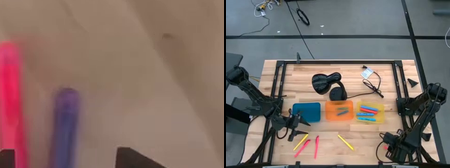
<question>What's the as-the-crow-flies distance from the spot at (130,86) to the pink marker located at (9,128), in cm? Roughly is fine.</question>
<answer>My estimate is 5 cm.</answer>
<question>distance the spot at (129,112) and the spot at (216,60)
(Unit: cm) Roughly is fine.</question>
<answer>About 4 cm apart.</answer>
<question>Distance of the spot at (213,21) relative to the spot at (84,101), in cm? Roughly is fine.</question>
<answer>Somewhere around 6 cm.</answer>
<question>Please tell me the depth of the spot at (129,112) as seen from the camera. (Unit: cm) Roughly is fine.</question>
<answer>Around 15 cm.</answer>
